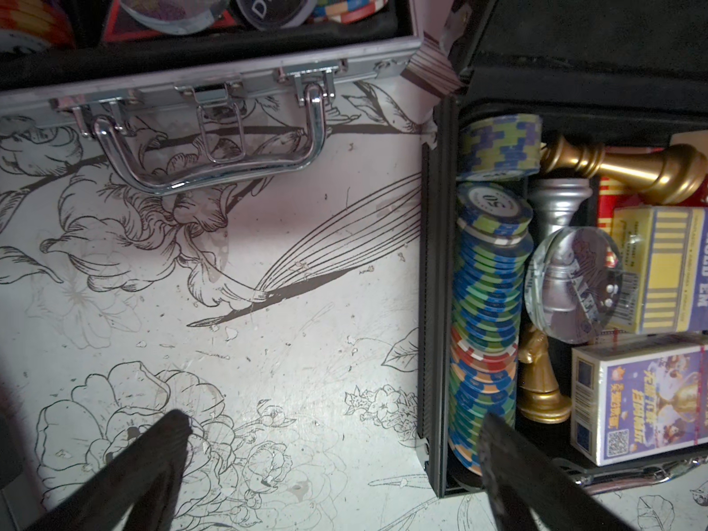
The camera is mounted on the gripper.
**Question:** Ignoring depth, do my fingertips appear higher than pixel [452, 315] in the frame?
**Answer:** No.

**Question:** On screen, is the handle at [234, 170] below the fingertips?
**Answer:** No.

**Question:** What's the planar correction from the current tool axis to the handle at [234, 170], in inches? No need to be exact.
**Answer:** Move 2 in left and 2 in up.

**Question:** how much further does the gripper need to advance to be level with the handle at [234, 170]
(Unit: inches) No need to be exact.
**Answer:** That'd be 4 in.

